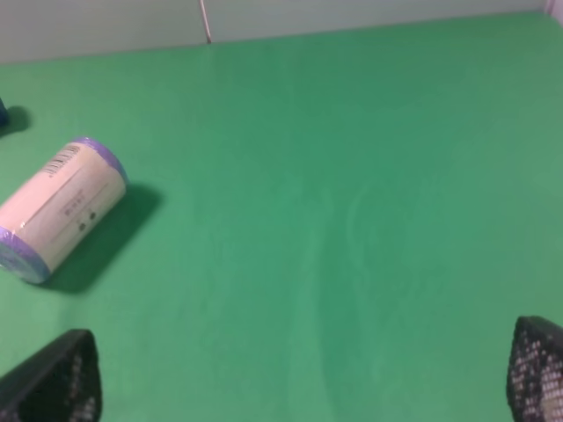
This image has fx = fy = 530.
Of the spot at (371, 370) and the spot at (276, 209), the more distant from the viewpoint is the spot at (276, 209).
The distance from the camera to the spot at (550, 229) is 0.435 m.
Along the camera's viewing axis, the spot at (215, 245) is 0.443 m out.
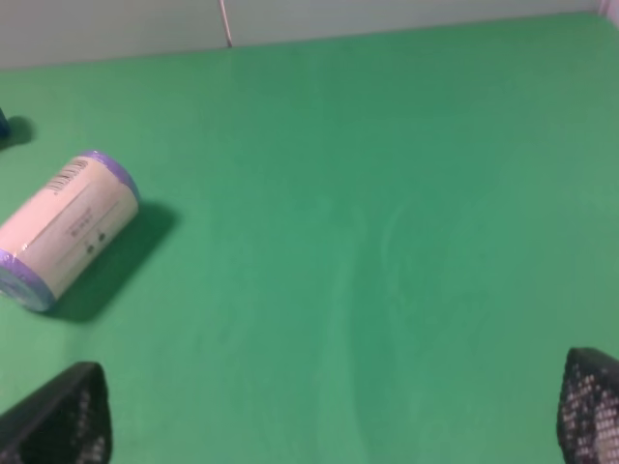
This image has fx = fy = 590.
The distance from the camera to the spot at (288, 244) is 0.457 m.
Along the camera's viewing axis, the spot at (298, 424) is 0.361 m out.
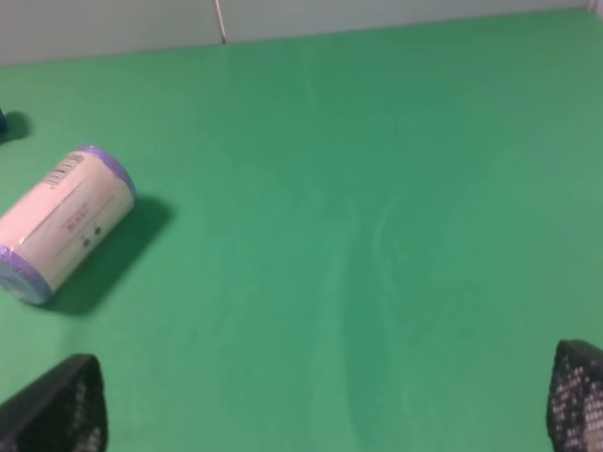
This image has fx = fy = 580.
The distance from the camera to the spot at (250, 195) is 0.489 m.
Along the camera's viewing axis, the spot at (594, 167) is 0.487 m out.
